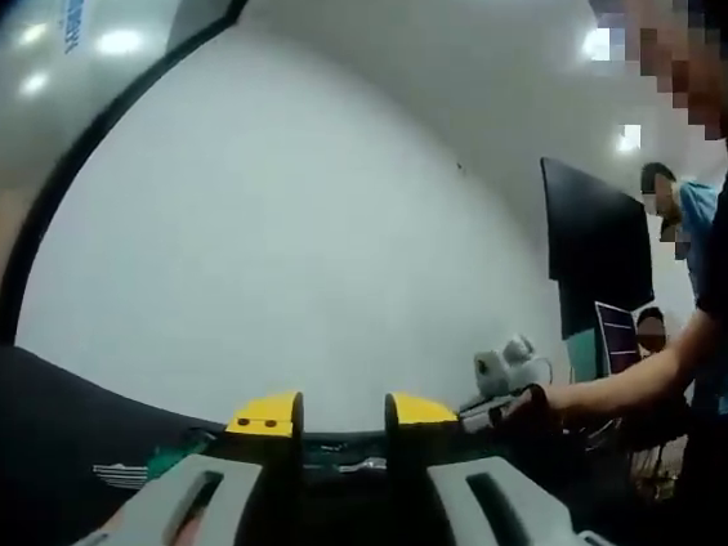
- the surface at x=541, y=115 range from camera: 117.4 cm.
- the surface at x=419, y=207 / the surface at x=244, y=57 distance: 103.4 cm.
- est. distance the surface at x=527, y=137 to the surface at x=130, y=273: 199.1 cm.
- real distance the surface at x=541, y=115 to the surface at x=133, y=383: 210.7 cm.
